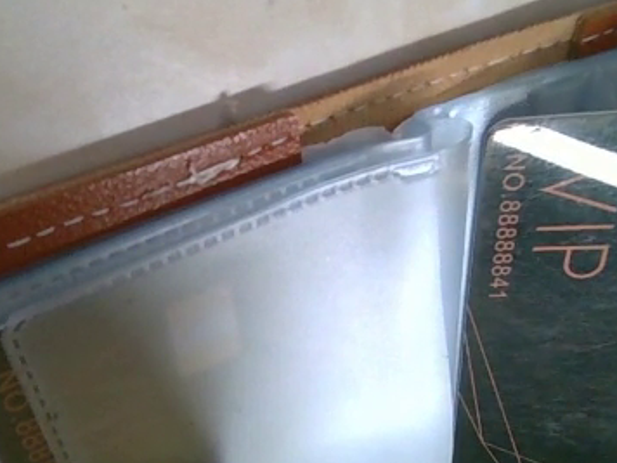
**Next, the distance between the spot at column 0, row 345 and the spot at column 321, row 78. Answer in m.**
0.046 m

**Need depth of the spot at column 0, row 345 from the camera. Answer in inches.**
2.5 in

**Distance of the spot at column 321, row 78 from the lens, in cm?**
8.0 cm

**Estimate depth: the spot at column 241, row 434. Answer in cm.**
8.7 cm

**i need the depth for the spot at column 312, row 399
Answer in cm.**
9.2 cm

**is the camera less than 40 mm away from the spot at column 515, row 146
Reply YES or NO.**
NO

